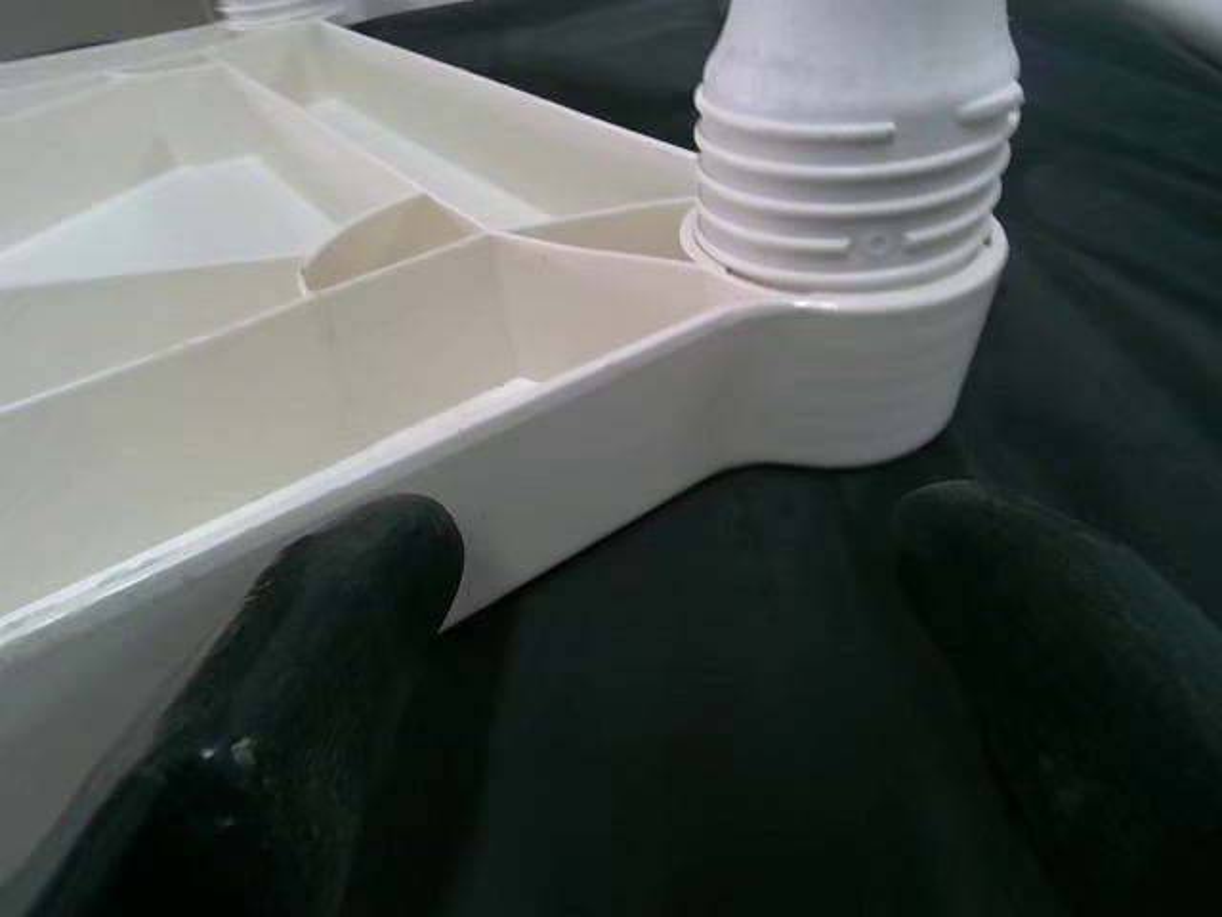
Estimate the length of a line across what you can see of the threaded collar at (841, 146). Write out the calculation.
Real size ≈ 4.5 cm
Edges: (697, 146), (1009, 146)
Size in pixels = 1009 - 697 = 312 px
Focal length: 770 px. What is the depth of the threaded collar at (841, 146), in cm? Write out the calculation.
Distance = focal length * real size / size in pixels = 770 * 4.5 / 312 = 11.1 cm
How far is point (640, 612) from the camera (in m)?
0.122
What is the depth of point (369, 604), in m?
0.073
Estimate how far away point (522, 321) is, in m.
0.153
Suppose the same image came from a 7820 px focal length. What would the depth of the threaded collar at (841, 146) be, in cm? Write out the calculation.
Distance = focal length * real size / size in pixels = 7820 * 4.5 / 312 = 112.8 cm
